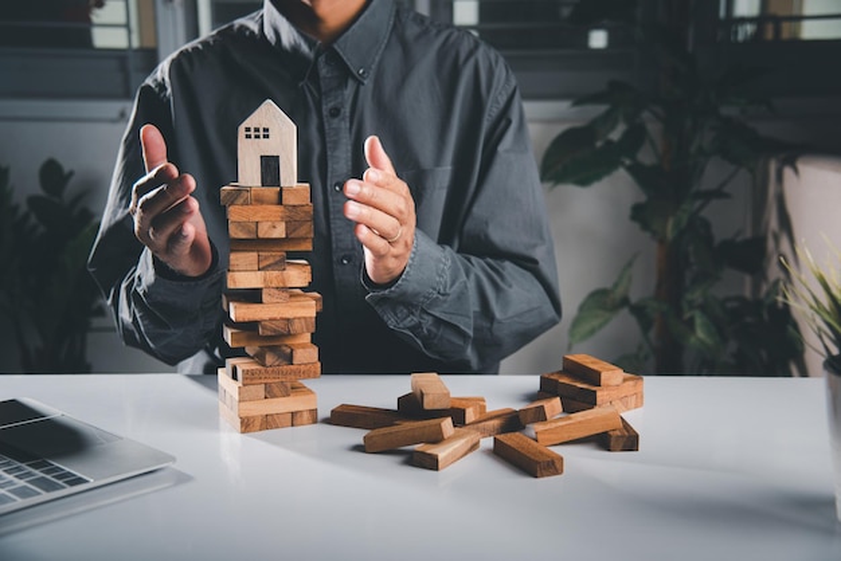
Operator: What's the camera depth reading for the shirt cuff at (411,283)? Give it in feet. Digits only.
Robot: 4.4
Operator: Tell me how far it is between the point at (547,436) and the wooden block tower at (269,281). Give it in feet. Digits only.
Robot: 0.8
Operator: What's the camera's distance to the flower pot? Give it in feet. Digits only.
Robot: 3.4
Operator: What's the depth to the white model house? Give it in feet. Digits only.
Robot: 3.9
